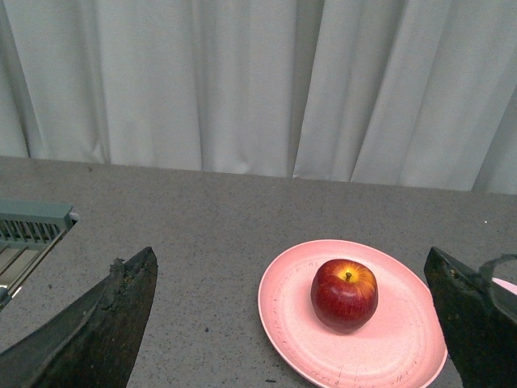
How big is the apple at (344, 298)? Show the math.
Real size ≈ 8.4 cm
Edges: (344, 259), (344, 332)
Apparent size = 332 - 259 = 73 px
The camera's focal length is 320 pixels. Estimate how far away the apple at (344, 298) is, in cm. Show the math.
Depth = focal length · real size / apparent size = 320 · 8.4 / 73 = 36.8 cm
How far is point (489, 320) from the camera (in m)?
0.074
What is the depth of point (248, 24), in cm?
55.2
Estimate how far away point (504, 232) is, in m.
0.586
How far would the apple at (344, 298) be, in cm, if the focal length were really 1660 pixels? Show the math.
Depth = focal length · real size / apparent size = 1660 · 8.4 / 73 = 191.0 cm
